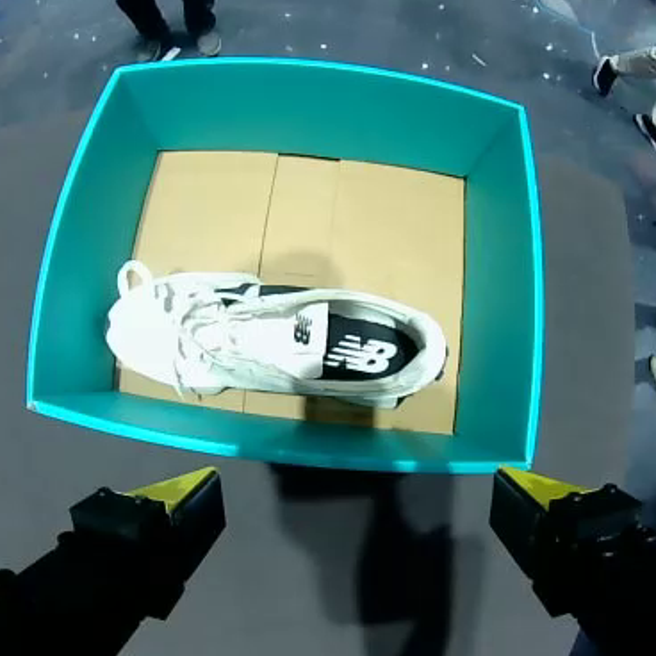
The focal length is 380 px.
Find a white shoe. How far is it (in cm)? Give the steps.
Position in the image: (286, 339)
Edges: (271, 393), (282, 290)
Size in pixels = √((282 - 271)² + (393 - 290)²) = 104 px
True size ≈ 7.5 cm
Distance = focal length × true size / size in pixels = 380 × 7.5 / 104 = 27.4 cm
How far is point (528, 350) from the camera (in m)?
0.254
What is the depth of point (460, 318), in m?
0.384
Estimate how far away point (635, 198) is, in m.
1.419
